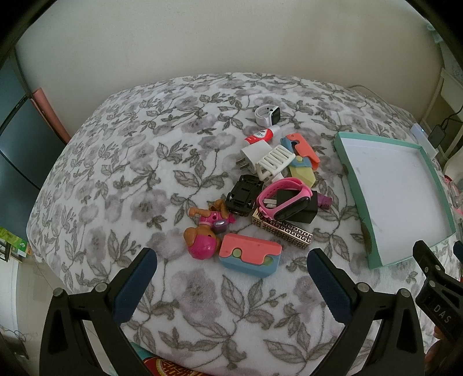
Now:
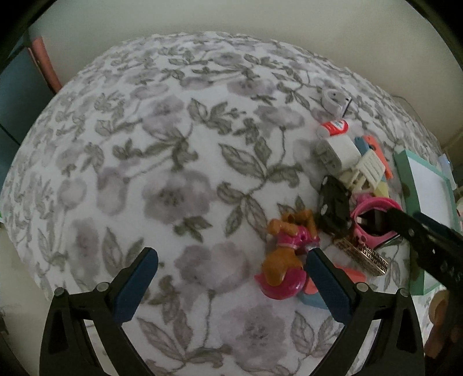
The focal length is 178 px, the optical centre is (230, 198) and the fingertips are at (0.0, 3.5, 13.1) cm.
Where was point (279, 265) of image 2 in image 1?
[191, 233]
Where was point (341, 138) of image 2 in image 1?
[256, 144]
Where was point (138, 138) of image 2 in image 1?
[127, 174]
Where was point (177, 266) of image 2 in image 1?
[147, 245]
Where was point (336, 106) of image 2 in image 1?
[263, 118]
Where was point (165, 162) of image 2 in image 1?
[142, 187]
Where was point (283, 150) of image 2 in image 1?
[214, 165]
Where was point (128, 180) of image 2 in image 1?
[122, 201]
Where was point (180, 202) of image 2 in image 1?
[150, 209]
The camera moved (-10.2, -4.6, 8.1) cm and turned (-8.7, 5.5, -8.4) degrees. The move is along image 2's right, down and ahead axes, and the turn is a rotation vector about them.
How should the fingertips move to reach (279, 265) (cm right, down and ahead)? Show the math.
Match in image 1: (191, 233)
Lens distortion: small
Without the rotation = (191, 233) rotated by (8.7, -5.5, 8.4) degrees = (171, 199)
Shift in x = 171 − 279 = -108 px
Pixels from centre = 171 − 230 = -59 px
Depth = (focal length × move right − pixels from centre × move ahead) / shift = (178 × (-10.2) − (-59) × 8.1) / (-108) = (-1815.6 − (-477.9)) / (-108) = -1337.7 / (-108) = 12.4 cm
Right of the camera ≈ 3.7 cm
Down from the camera ≈ 5.0 cm
From the fingertips = (right, down, depth) − fingertips = (3.7, 5.0, 12.4) − (0.0, 3.5, 13.1) = (3.7, 1.5, -0.7) cm
Would closing now pinch that exact spot? maybe
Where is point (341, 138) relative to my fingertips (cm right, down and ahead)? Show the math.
Match in image 1: (256, 144)
Lens distortion: too large to triangulate
Estimated depth ≈ 17.3 cm
Right of the camera ≈ 13.2 cm
Down from the camera ≈ -7.2 cm
From the fingertips = (right, down, depth) − fingertips = (13.2, -7.2, 17.3) − (0.0, 3.5, 13.1) = (13.2, -10.7, 4.2) cm
Would closing now pinch that exact spot? no
